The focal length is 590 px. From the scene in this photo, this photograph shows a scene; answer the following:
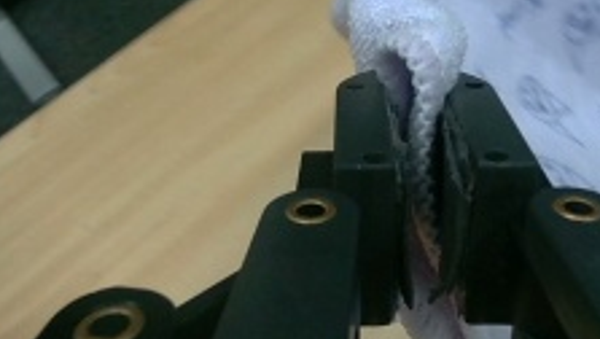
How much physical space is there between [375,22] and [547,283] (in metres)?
0.055

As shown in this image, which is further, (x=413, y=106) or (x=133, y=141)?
(x=133, y=141)

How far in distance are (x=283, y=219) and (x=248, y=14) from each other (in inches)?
13.19

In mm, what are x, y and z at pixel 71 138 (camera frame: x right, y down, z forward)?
(-133, -19, 361)

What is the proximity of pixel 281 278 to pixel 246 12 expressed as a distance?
0.348m

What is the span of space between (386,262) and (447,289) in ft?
0.042

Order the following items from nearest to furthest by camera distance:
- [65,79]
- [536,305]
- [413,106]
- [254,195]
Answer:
1. [536,305]
2. [413,106]
3. [254,195]
4. [65,79]

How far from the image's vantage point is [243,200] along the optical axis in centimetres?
30.8

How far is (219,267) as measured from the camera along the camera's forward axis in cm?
29.0

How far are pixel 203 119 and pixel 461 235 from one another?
0.915ft

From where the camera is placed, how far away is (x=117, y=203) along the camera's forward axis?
12.88 inches

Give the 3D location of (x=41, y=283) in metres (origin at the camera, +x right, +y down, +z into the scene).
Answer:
(-0.127, 0.056, 0.310)

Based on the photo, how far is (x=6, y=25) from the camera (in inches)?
59.27

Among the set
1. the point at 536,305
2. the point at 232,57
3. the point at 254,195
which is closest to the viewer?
the point at 536,305

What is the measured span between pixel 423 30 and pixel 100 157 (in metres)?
0.286

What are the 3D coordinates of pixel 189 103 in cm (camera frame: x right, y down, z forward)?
(-6.4, -4.0, 35.5)

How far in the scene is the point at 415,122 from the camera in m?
0.096

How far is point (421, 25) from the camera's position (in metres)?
0.095

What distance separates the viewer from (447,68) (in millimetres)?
94

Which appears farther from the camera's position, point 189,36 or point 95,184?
point 189,36

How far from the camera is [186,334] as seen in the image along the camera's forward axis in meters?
0.067

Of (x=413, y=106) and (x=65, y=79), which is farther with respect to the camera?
(x=65, y=79)

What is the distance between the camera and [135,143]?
1.141ft
